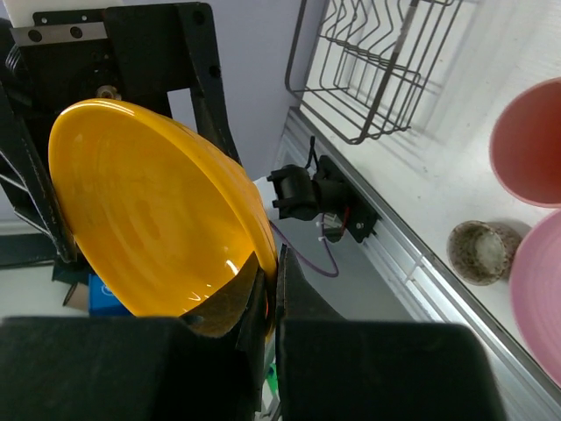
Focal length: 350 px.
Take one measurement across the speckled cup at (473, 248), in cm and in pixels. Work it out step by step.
True size ~ 6.9 cm
Edges: (448, 240), (511, 262)
Apparent size = sqrt((511 - 448)**2 + (262 - 240)**2) = 67 px
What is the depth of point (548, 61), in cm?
34.2
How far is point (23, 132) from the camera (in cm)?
16.4
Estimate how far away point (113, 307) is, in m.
2.58
